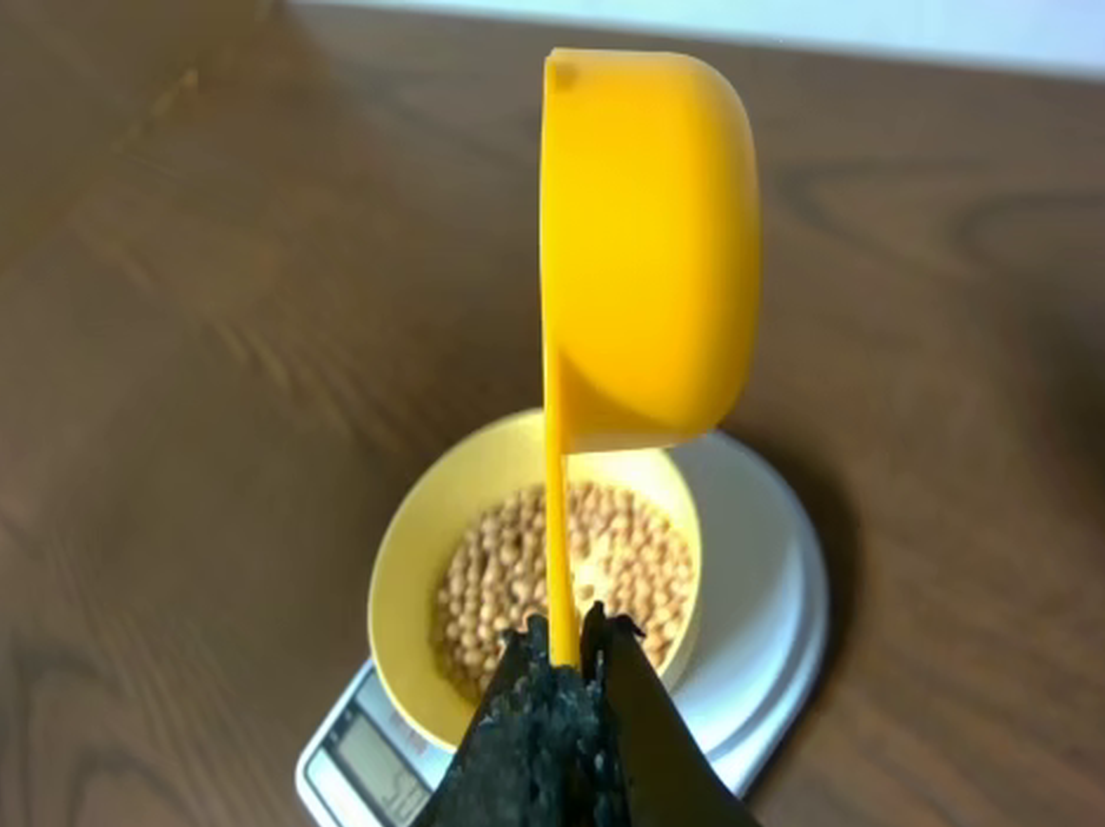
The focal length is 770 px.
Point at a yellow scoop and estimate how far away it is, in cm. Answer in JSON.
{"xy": [646, 149], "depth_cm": 10.4}
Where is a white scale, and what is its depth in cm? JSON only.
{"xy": [371, 769], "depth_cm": 30.6}
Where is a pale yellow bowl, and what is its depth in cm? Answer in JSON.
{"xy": [491, 467], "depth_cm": 29.2}
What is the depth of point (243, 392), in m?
0.499
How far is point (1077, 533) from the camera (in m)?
0.266
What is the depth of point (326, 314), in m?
0.507
